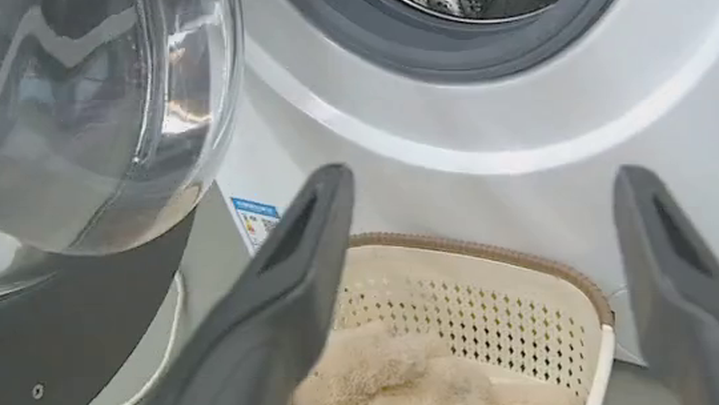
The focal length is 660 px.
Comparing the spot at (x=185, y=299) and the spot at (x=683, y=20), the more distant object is the spot at (x=185, y=299).
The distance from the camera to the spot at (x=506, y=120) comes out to 51.7 centimeters.
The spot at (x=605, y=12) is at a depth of 42.0 centimeters.
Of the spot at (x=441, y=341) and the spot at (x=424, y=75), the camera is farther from the spot at (x=441, y=341).
